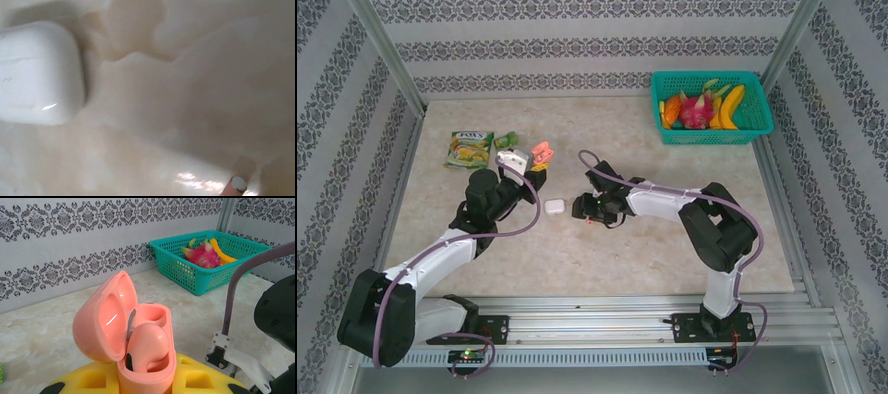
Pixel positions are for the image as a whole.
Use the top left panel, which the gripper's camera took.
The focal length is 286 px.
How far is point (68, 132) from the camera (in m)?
0.14
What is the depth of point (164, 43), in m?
0.10
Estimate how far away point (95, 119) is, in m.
0.13
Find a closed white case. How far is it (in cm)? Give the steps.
Position in the image: (29, 73)
Edges: (19, 25), (39, 123)
Apparent span = √((39 - 19)² + (123 - 25)²) = 100 px
True span ≈ 4.2 cm
Depth = focal length × true span / apparent span = 286 × 4.2 / 100 = 12.0 cm
